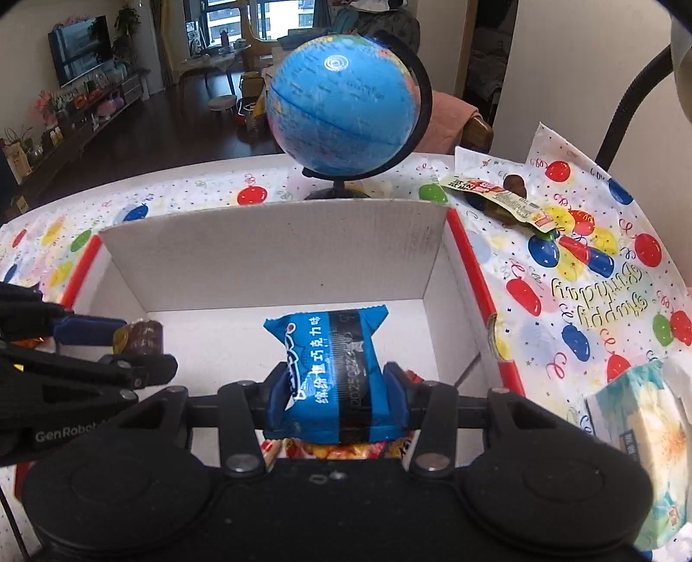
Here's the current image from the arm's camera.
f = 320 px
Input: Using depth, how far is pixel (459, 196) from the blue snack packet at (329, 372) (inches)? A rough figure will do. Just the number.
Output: 14
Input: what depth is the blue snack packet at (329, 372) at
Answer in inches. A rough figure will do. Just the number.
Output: 5
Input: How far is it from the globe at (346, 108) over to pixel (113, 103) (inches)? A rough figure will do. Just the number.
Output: 155
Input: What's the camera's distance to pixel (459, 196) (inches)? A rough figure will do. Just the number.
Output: 16
